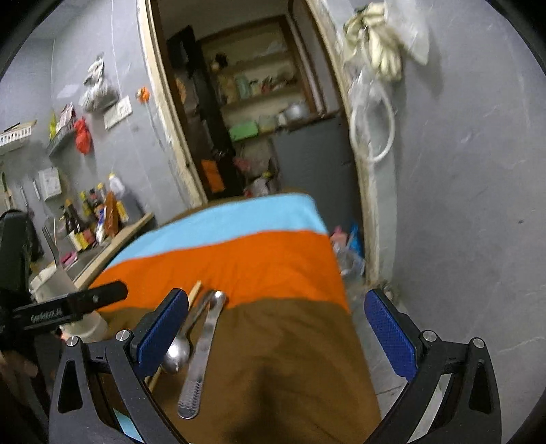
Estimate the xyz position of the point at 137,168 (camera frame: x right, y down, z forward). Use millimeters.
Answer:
(-602, -273, 748)

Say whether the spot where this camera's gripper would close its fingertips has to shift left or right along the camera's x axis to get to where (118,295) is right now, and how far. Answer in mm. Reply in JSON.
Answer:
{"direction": "left", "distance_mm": 140}

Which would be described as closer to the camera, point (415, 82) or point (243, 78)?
point (415, 82)

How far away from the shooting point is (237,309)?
224 mm

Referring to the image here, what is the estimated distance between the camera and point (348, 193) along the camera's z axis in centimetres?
120.6

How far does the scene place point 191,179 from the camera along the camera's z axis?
80.7cm

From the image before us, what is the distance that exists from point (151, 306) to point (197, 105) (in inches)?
63.35

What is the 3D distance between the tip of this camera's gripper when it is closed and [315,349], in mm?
86

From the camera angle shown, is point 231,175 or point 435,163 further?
point 231,175

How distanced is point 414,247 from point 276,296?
740 millimetres

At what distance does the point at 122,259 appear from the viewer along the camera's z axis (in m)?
0.420

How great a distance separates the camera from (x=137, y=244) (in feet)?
1.576

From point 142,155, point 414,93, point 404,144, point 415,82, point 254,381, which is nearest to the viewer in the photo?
point 254,381

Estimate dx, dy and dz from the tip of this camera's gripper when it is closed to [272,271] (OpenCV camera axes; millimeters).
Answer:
(-4, 17, 143)

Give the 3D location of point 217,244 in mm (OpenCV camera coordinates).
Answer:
(-102, 24, 368)

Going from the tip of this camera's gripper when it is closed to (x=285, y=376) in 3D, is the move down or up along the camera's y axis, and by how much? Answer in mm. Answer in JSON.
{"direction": "down", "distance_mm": 82}

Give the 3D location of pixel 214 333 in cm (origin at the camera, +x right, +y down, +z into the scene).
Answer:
(-6.3, 10.8, 19.5)

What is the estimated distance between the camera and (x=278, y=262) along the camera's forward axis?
11.31 inches

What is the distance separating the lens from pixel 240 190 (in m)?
1.655

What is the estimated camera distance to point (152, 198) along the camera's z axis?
0.815 m

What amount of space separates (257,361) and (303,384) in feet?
0.148

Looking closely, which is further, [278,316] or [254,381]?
[278,316]

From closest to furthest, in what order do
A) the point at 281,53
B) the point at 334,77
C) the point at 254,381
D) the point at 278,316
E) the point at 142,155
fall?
the point at 254,381
the point at 278,316
the point at 334,77
the point at 142,155
the point at 281,53

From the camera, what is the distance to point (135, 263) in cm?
38.4

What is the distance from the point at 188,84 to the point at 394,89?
4.891ft

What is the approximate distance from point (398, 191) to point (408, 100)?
1.290 ft

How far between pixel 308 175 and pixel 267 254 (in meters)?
0.923
